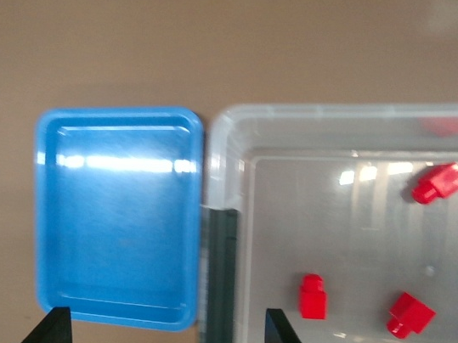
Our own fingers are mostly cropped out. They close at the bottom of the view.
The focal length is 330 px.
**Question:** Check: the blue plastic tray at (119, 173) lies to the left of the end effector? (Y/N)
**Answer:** Y

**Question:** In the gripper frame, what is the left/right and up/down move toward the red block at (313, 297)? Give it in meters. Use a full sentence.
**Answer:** It's 0.179 m right and 0.090 m down in the gripper's frame.

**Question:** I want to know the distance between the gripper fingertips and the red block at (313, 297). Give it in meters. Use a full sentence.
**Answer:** The straight-line distance between the gripper tips and the red block at (313, 297) is 0.339 m.

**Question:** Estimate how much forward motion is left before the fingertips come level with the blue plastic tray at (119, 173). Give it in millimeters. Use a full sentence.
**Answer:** The gripper's remaining advance to be level with the blue plastic tray at (119, 173) is 364 mm.

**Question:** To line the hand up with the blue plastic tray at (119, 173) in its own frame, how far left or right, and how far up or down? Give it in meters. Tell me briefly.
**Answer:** The gripper should go 0.100 m left and 0.077 m up.

